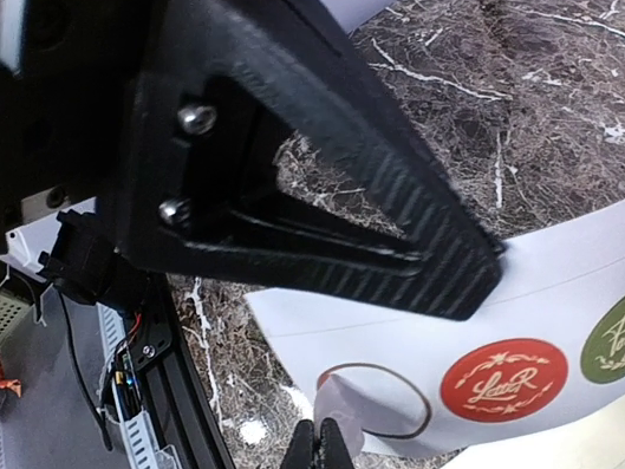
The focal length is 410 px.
Identify the one closer to the camera: the white sticker strip seen at (586, 258) or the round sticker seen at (379, 404). Answer in a sentence. Of the white sticker strip seen at (586, 258) and the round sticker seen at (379, 404), the one in front from the camera's view is the white sticker strip.
Between pixel (350, 277) and pixel (525, 457), which is further from where the shot was taken? Answer in a sentence. Between pixel (525, 457) and pixel (350, 277), the one lying at greater depth is pixel (525, 457).
In terms of depth, which comes first from the camera: pixel (494, 196) or the red sticker seen at (502, 379)? Answer in a sentence. Between pixel (494, 196) and the red sticker seen at (502, 379), the one that comes first in depth is the red sticker seen at (502, 379).
Can you tell me which is farther away, pixel (249, 317) or pixel (383, 417)? Answer in a sentence. In terms of distance to the camera, between pixel (249, 317) and pixel (383, 417) the larger belongs to pixel (249, 317).
Let me know the depth of pixel (403, 147). Answer in a sentence. Pixel (403, 147) has a depth from the camera of 6.6 cm.
From this vantage point, how far off is pixel (423, 282)? Answer in a sentence. From the viewpoint of this photo, pixel (423, 282) is 7.3 cm away.
Let me check the distance from the white sticker strip seen at (586, 258) to the red sticker seen at (502, 379). Answer in a sentence. A string stretched from the white sticker strip seen at (586, 258) to the red sticker seen at (502, 379) would measure 3.6 cm.
